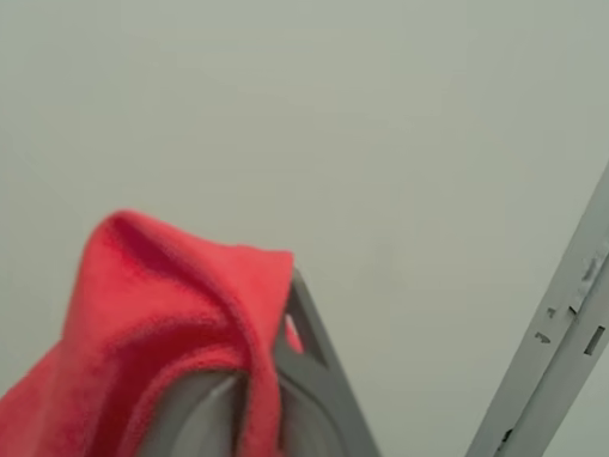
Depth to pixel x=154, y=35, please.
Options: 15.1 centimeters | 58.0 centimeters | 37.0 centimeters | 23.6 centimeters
58.0 centimeters
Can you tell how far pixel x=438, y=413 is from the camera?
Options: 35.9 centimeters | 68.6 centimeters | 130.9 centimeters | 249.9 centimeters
68.6 centimeters
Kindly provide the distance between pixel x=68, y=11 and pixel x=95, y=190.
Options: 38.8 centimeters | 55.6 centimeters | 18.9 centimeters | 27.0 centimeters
18.9 centimeters
